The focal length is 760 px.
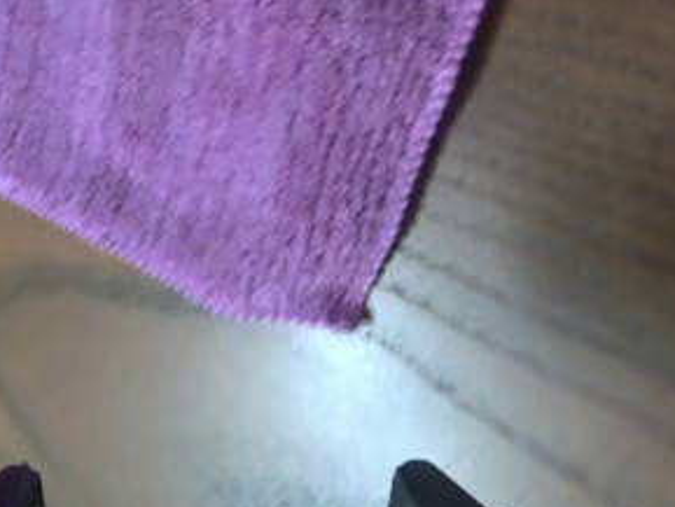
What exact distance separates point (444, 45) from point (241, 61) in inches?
1.63

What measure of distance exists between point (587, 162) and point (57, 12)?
12.3 cm

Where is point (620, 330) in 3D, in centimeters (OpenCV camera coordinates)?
(4.4, 1.2, 13.1)

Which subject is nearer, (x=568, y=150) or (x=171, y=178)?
(x=568, y=150)

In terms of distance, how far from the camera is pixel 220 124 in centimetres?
15.5

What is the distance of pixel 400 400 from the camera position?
0.15 m

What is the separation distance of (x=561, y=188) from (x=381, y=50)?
38 millimetres

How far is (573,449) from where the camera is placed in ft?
0.45

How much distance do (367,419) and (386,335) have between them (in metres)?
0.02

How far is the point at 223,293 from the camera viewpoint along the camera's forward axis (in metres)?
0.16

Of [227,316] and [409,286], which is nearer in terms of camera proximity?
[409,286]

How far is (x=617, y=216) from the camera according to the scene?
12.8 centimetres

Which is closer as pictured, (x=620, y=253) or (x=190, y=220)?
(x=620, y=253)

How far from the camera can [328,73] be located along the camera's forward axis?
0.14 meters

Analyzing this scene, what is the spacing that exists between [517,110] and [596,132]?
0.50 inches

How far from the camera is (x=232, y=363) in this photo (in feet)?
0.55

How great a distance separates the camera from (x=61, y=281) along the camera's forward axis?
18.9 centimetres

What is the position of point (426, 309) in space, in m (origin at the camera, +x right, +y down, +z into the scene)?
(0.016, 0.010, 0.144)

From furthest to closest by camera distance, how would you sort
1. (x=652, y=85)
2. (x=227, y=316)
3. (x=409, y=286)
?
(x=227, y=316), (x=409, y=286), (x=652, y=85)

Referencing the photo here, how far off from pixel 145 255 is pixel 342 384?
53mm

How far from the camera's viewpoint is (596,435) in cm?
13.4

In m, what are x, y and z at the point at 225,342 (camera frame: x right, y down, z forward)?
(-0.025, 0.020, 0.168)

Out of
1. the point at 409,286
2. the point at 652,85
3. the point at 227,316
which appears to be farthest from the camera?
the point at 227,316
